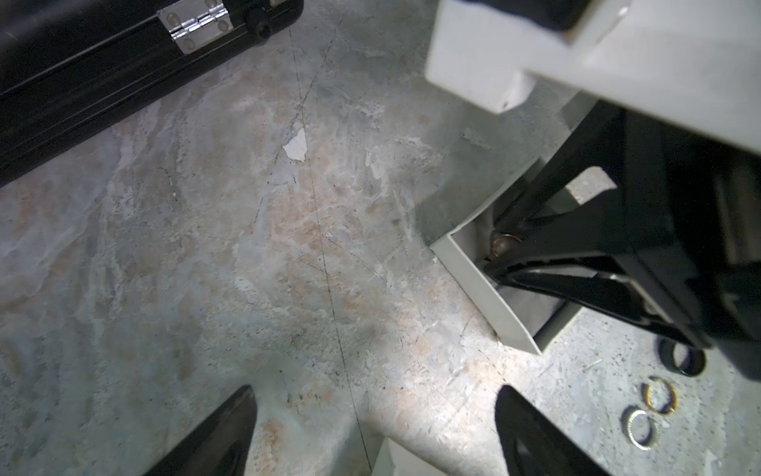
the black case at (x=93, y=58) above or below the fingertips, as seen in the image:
Above.
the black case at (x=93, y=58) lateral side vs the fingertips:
Left.
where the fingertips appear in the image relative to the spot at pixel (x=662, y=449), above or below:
Above.
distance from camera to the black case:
5.2 inches.
